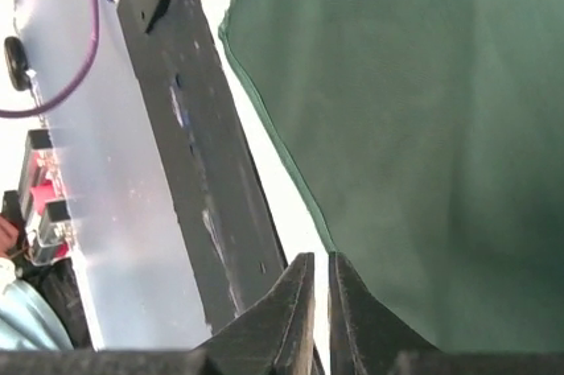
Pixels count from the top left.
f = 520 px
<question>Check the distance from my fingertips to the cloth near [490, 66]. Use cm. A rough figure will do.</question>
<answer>8 cm</answer>
